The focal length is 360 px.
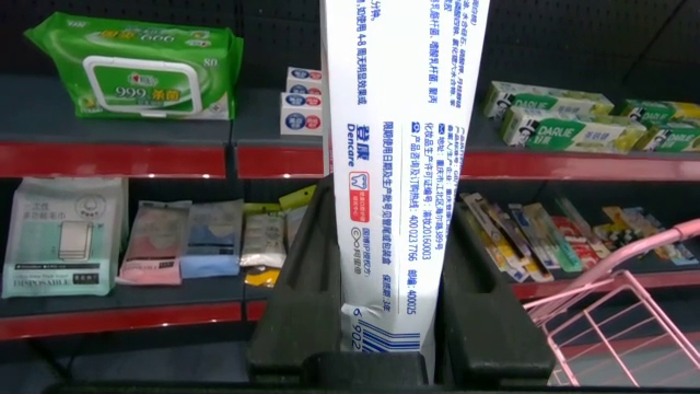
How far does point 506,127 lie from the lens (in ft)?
1.84

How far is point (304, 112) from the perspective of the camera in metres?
0.47

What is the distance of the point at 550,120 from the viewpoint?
1.760 ft

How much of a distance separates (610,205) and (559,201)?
22.4 cm

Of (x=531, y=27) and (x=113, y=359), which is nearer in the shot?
(x=531, y=27)

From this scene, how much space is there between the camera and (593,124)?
0.55 m

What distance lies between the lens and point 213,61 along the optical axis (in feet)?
1.41

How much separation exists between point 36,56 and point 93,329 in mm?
520

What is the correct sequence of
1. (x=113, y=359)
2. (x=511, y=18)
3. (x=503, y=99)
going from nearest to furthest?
(x=503, y=99), (x=511, y=18), (x=113, y=359)

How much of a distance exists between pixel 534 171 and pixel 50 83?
723 mm

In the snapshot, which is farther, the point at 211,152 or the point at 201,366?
the point at 201,366

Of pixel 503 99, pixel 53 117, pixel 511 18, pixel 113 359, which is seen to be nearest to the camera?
pixel 53 117

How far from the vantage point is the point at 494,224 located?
979 mm

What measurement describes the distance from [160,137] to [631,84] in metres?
1.07

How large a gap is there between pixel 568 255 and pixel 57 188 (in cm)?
120.4

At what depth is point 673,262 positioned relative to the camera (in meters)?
1.01

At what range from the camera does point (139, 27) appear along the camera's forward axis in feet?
1.41

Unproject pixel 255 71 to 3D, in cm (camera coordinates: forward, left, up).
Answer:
(71.0, 17.6, 24.9)

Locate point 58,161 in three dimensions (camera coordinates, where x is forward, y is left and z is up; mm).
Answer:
(436, 344, 44)

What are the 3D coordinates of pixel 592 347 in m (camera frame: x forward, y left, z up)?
(1.223, -0.846, -0.509)

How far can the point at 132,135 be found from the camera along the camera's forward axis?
453 mm

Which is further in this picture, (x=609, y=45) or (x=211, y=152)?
(x=609, y=45)

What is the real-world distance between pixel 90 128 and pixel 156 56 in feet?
0.43
